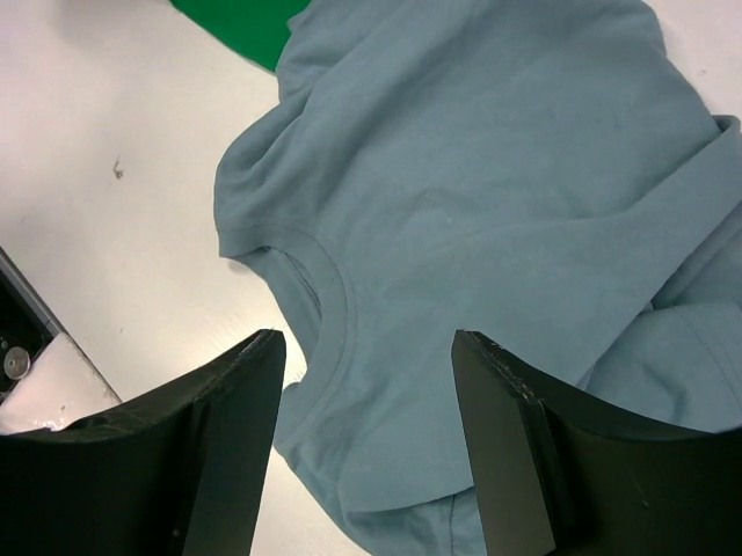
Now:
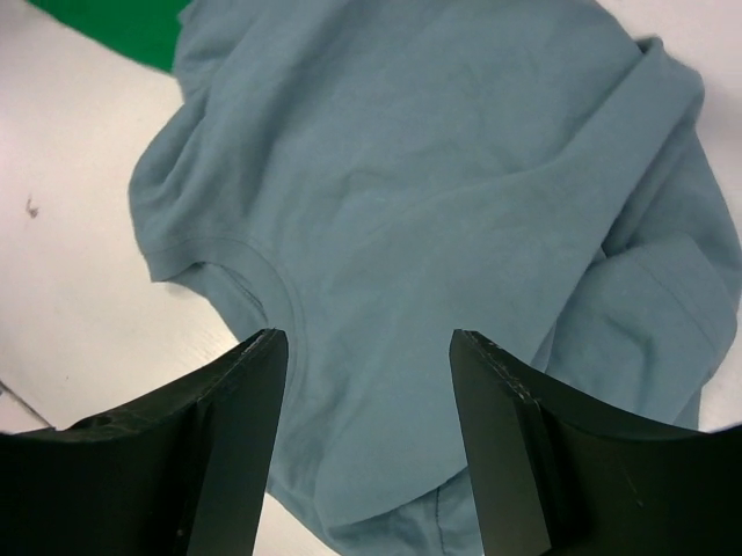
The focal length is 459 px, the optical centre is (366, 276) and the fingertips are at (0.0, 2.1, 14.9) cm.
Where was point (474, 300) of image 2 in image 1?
[526, 326]
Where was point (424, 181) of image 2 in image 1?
[494, 210]
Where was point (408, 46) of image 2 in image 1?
[500, 86]
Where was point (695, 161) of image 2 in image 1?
out of view
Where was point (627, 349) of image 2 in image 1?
[660, 397]
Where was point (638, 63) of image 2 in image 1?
[714, 139]
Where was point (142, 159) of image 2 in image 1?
[233, 144]
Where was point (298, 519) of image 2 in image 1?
[317, 500]
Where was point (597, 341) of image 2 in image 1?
[632, 385]
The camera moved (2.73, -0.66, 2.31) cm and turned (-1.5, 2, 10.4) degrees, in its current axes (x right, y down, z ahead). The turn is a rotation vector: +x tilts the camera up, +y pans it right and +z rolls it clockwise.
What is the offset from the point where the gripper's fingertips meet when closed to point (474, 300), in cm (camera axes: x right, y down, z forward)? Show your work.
Same point in image 1: (526, 326)
Lens distortion: small
With the camera's turn undone = (526, 326) rotated by (1.5, -2, -10.4) degrees = (513, 286)
Shift in x = 513 − 474 = 39 px
Pixels from centre = 513 − 366 = 147 px
Depth = (focal length × move right − pixels from centre × move ahead) ÷ shift = (459 × 2.73 − 147 × 2.31) ÷ 39 = (1253.07 − 339.57) ÷ 39 = 913.5 ÷ 39 = 23.4 cm
Right of the camera = (x − centre x) × depth ÷ focal length = (474 − 366) × 23.4 ÷ 459 = 5.5 cm
Down from the camera = (y − centre y) × depth ÷ focal length = (300 − 276) × 23.4 ÷ 459 = 1.2 cm
Offset = (right, down, depth) − fingertips = (5.5, 1.2, 23.4) − (0.0, 2.1, 14.9) = (5.5, -0.9, 8.5) cm
Between the fingers? no
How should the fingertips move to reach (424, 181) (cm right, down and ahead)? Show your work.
Same point in image 1: (494, 210)
Lens distortion: small
With the camera's turn undone = (494, 210) rotated by (1.5, -2, -10.4) degrees = (463, 178)
Shift in x = 463 − 424 = 39 px
Pixels from centre = 463 − 366 = 97 px
Depth = (focal length × move right − pixels from centre × move ahead) ÷ shift = (459 × 2.73 − 97 × 2.31) ÷ 39 = (1253.07 − 224.07) ÷ 39 = 1029 ÷ 39 = 26.4 cm
Right of the camera = (x − centre x) × depth ÷ focal length = (424 − 366) × 26.4 ÷ 459 = 3.3 cm
Down from the camera = (y − centre y) × depth ÷ focal length = (181 − 276) × 26.4 ÷ 459 = -5.5 cm
Offset = (right, down, depth) − fingertips = (3.3, -5.5, 26.4) − (0.0, 2.1, 14.9) = (3.3, -7.6, 11.5) cm
Between the fingers? no
